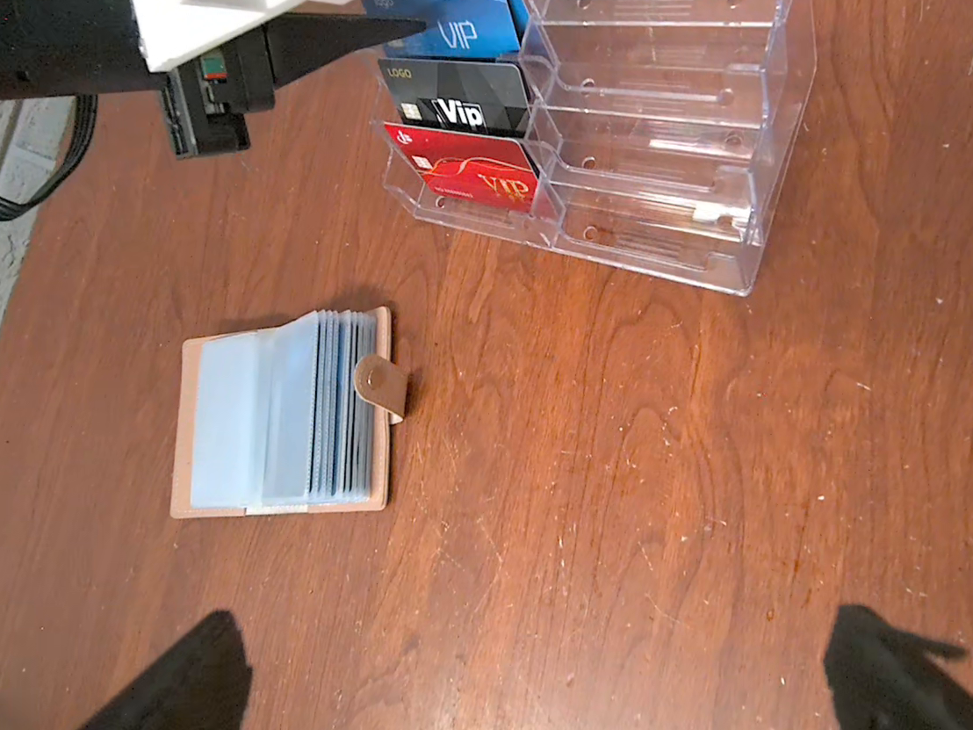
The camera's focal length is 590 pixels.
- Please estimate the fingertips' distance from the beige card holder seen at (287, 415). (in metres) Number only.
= 0.272
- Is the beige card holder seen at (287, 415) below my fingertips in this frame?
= no
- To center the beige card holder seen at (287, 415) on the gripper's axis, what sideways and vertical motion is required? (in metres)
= left 0.142, down 0.108
